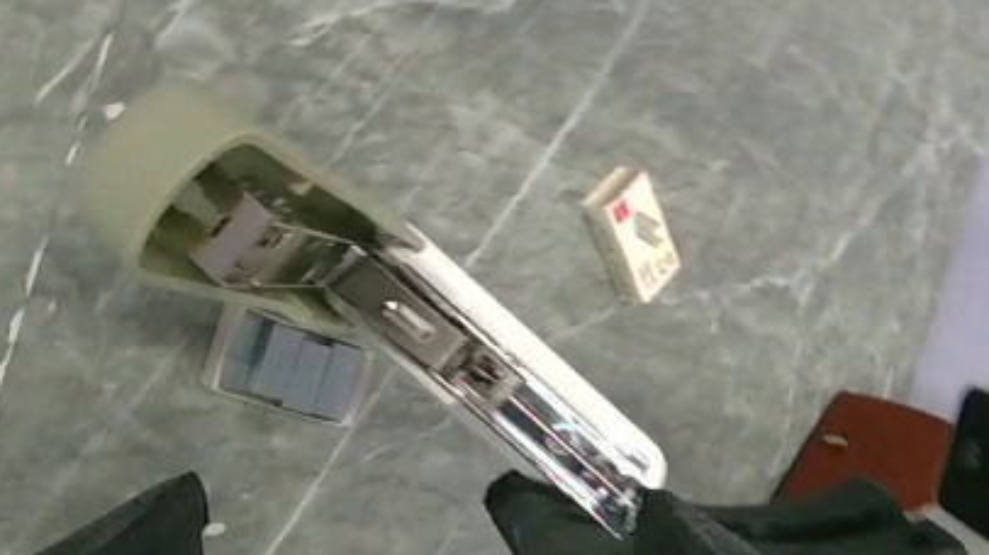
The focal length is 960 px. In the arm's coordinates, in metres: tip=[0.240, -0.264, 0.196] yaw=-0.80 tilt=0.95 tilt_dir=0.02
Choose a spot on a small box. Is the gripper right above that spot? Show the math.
Small box: pixel (634, 234)
Where the gripper would land: (12, 339)
Gap right in the image ≈ 0.259 m
Gap up in the image ≈ 0.019 m
Image right, in the arm's axes = (cos(yaw), sin(yaw)) = (cos(-0.80), sin(-0.80)) = (0.697, -0.717)
Image up, in the arm's axes = (-sin(yaw), cos(yaw)) = (0.717, 0.697)
Move = gap right × image right + gap up × image up = 0.259 × (0.697, -0.717) + 0.019 × (0.717, 0.697) = (0.194, -0.172) m
Goal = tip + move = (0.240, -0.264) + (0.194, -0.172) = (0.434, -0.436) m
Distance to move = √(0.194² + (-0.172)²) = 0.259 m
Lined up (within 0.02 m)? 0.259 ≥ 0.02, so no
